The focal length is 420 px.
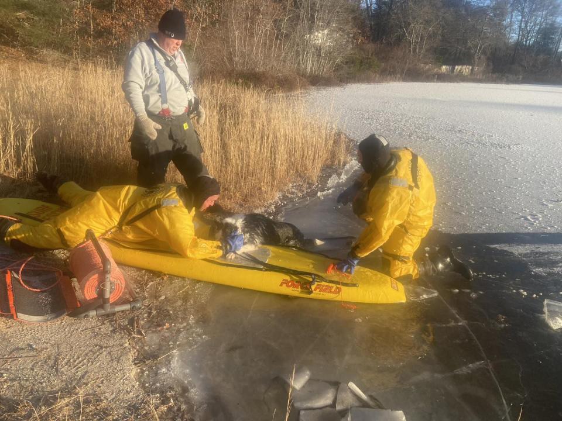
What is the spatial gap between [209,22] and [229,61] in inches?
60.8

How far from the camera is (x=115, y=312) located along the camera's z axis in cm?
296

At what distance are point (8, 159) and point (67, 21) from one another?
12442mm

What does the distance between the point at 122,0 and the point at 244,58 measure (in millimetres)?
4638

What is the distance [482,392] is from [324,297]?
4.06 ft

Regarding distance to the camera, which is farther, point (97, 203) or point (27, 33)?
point (27, 33)

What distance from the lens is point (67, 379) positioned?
2.39 metres

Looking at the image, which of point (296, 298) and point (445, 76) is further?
point (445, 76)

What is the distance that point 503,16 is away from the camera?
33.3 metres

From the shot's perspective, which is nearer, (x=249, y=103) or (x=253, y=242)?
(x=253, y=242)

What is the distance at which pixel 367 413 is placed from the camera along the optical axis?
2375 millimetres

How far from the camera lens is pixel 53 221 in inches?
130

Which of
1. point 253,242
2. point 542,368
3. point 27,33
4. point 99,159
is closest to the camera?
point 542,368

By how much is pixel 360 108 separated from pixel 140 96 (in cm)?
886

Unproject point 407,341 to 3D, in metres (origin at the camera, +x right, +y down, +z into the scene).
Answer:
(0.92, 0.95, 3.05)

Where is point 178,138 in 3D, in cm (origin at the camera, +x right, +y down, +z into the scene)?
(-94, -66, 386)

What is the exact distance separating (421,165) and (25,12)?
1596 cm

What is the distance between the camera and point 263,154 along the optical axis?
5512 millimetres

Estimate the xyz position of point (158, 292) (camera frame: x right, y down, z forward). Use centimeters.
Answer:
(-96, 65, 332)

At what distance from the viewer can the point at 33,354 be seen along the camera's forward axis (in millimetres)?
2520

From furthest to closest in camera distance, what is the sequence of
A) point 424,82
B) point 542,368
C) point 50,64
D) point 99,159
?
point 424,82 → point 50,64 → point 99,159 → point 542,368

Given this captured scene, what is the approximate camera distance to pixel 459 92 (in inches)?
635

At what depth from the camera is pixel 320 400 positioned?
2.49 meters
